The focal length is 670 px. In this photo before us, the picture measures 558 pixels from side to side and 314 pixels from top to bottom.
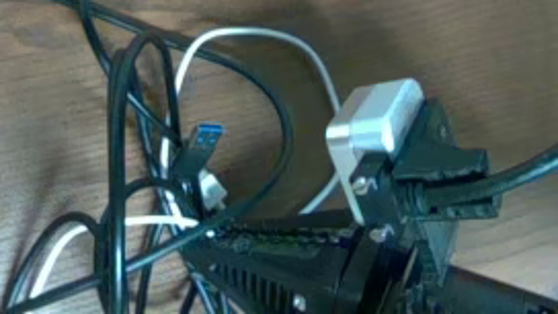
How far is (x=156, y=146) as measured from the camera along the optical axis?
323 mm

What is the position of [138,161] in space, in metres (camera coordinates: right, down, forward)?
(-0.069, 0.002, 0.319)

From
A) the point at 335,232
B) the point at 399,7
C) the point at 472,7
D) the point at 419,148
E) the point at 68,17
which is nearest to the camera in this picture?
the point at 419,148

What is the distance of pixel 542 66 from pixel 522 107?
0.109 ft

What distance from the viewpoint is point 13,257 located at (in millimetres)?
289

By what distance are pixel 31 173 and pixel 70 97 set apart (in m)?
0.04

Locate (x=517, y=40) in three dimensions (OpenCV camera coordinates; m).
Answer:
(0.146, -0.074, 0.439)

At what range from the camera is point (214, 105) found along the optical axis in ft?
1.11

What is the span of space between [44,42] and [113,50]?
0.112 ft

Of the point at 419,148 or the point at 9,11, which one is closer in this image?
the point at 419,148

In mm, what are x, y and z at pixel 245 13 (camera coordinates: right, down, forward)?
(-19, -76, 349)

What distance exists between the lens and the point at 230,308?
0.34 meters

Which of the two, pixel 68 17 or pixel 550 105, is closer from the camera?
pixel 68 17

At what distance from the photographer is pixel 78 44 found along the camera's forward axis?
0.31 metres

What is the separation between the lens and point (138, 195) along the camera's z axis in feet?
1.04

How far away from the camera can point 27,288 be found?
0.29 meters

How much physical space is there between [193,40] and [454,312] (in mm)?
264

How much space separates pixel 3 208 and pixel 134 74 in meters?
0.09

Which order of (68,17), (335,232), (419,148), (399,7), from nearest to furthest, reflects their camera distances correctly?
(419,148) → (335,232) → (68,17) → (399,7)

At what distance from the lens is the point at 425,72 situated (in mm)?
403

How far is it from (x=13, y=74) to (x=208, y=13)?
105 millimetres

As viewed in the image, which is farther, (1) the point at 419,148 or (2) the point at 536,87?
(2) the point at 536,87

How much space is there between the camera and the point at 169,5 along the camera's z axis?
0.33 metres
